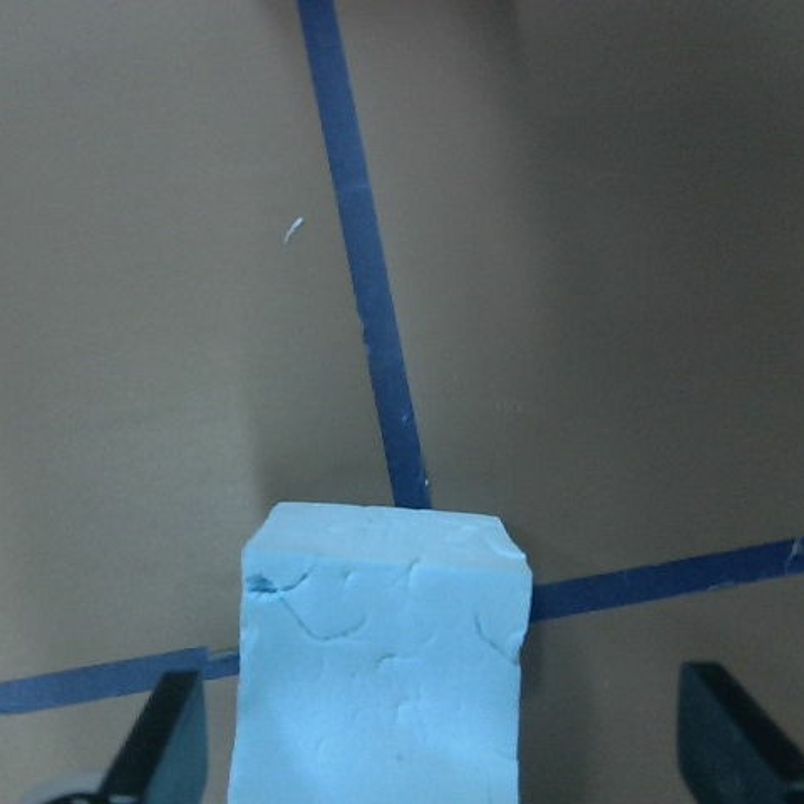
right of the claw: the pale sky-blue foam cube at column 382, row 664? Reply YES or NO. NO
